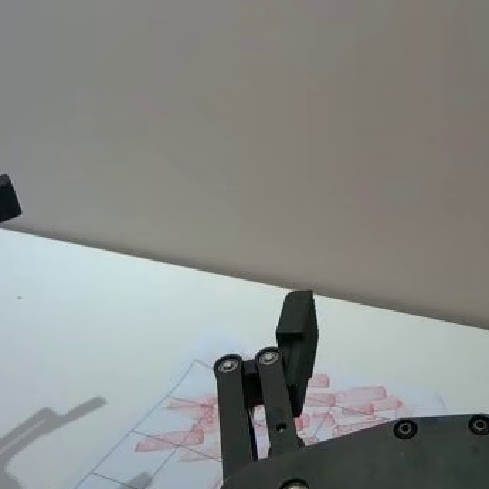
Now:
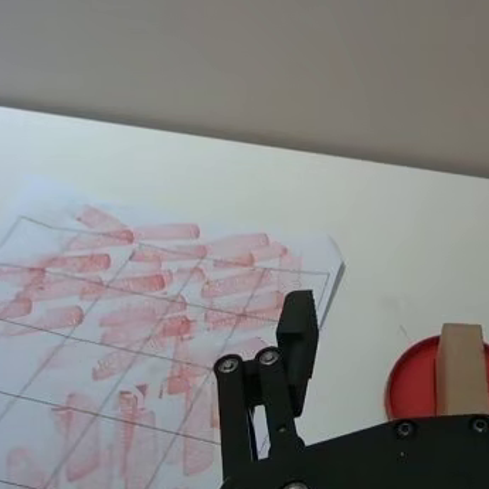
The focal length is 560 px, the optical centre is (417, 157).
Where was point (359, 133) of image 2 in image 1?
[460, 301]
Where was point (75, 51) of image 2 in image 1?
[240, 225]
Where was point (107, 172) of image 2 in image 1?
[256, 325]
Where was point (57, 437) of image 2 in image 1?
out of view
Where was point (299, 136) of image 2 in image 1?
[410, 301]
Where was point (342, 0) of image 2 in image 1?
[452, 196]
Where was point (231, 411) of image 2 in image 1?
on the gripper
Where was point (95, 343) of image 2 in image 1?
hidden
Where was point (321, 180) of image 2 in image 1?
[428, 341]
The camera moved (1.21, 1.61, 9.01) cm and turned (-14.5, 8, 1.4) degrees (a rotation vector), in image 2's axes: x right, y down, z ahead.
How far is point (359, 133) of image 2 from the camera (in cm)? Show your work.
In image 1: (460, 301)
Lens distortion: small
With the camera's turn undone = (460, 301) rotated by (14.5, -8, -1.4) degrees = (383, 156)
Shift in x = 383 - 359 = 24 px
Pixels from centre = 383 - 417 = -34 px
Depth = (focal length × move right - pixels from centre × move ahead) / shift = (560 × 1.21 - (-34) × 9.01) / 24 = (677.6 - (-306.34)) / 24 = 983.94 / 24 = 41.0 cm
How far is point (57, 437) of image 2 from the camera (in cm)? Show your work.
In image 1: out of view, so can't triangulate
Depth by eye ≈ 24.5 cm
